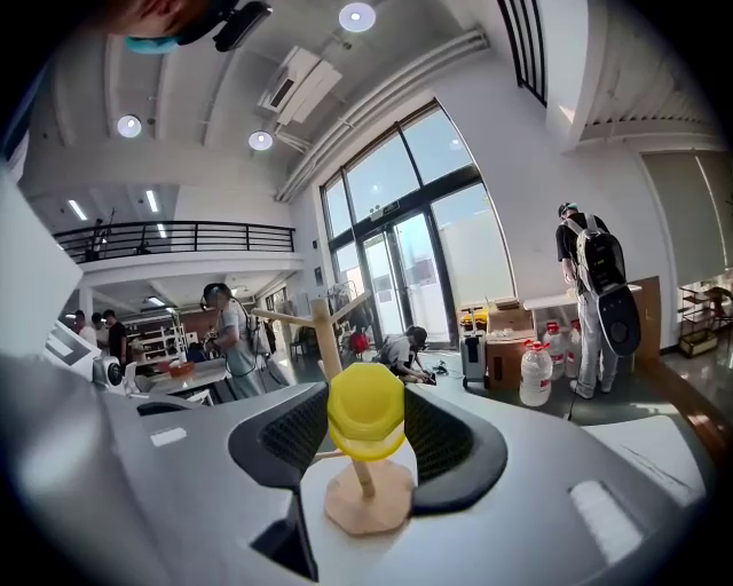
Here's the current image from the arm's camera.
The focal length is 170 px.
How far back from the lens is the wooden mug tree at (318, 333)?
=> Around 0.21 m
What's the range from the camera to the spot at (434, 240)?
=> Around 2.53 m
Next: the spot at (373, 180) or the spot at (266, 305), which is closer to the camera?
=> The spot at (373, 180)
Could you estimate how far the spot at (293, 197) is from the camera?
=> Around 4.51 m
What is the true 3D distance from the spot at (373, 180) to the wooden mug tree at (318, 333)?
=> Around 3.80 m
